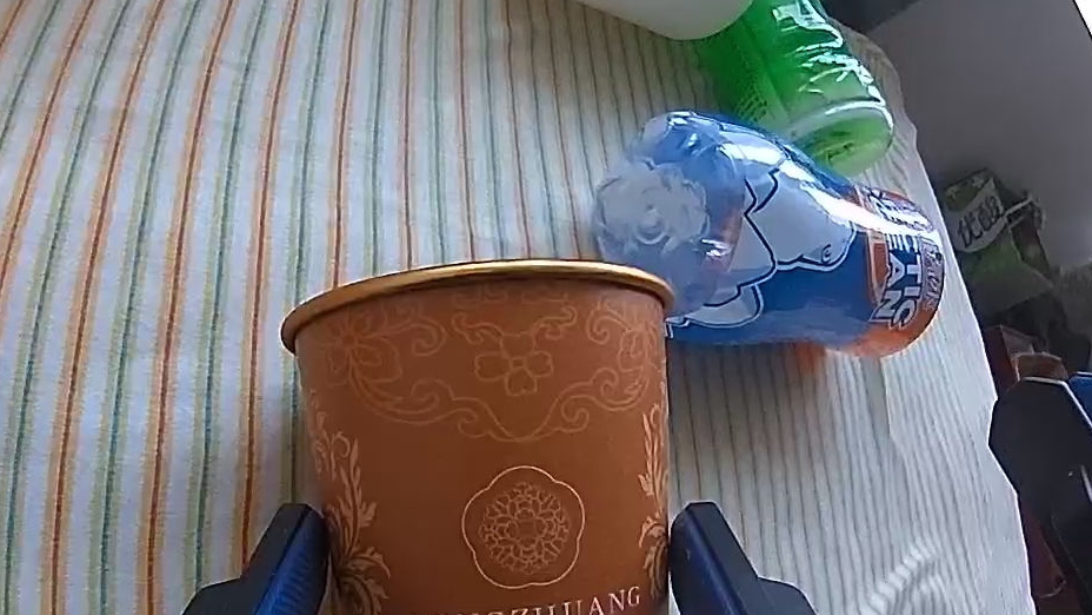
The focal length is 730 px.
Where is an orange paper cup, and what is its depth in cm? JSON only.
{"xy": [503, 527], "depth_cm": 9.6}
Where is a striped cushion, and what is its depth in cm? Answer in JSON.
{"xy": [138, 114], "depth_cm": 14.9}
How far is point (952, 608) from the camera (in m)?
0.272
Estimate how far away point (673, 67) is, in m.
0.289
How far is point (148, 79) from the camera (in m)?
0.153
